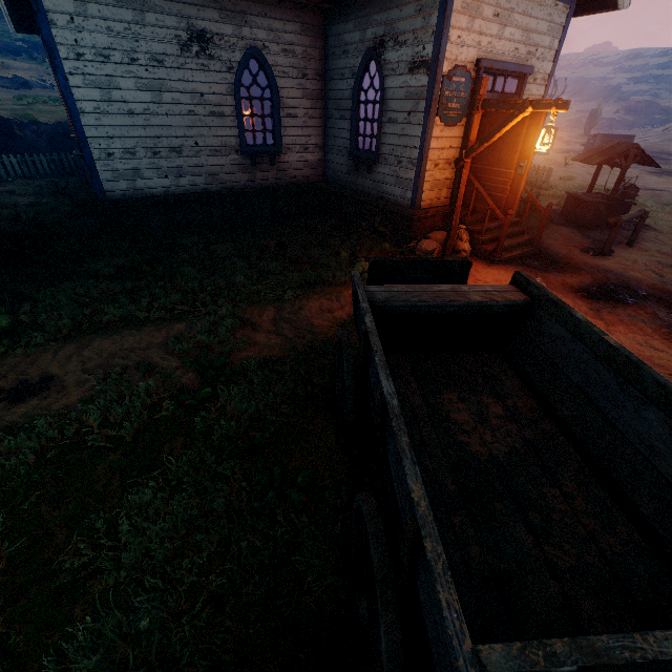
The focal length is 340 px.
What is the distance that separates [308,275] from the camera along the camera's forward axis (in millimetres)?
6590

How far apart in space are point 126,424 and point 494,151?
827cm

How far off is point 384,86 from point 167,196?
5715 millimetres

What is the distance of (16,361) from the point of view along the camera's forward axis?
4387mm

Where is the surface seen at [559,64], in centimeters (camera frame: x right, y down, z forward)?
(5209, -6336, 7844)

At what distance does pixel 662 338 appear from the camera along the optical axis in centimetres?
534

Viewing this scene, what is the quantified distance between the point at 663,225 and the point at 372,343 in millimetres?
14263

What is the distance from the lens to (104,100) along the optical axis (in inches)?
273

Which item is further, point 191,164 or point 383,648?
point 191,164

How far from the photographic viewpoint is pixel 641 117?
5156cm

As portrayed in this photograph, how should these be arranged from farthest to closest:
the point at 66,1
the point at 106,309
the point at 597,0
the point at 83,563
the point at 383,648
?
the point at 597,0 → the point at 66,1 → the point at 106,309 → the point at 83,563 → the point at 383,648

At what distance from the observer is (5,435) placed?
10.9 ft

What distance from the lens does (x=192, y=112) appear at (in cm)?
785

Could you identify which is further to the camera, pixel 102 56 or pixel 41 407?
pixel 102 56

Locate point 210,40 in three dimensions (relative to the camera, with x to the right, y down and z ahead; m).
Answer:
(-2.77, -6.53, 7.42)

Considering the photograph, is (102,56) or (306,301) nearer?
(306,301)

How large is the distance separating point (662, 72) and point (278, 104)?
88.8m

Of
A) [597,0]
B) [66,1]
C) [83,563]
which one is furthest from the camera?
[597,0]

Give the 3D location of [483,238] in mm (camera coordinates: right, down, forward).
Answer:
(3425, -2255, 7801)

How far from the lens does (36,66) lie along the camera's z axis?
25.0 metres

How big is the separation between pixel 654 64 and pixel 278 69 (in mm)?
91377

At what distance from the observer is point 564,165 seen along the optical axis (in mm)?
20375

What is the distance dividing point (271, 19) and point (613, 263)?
996cm
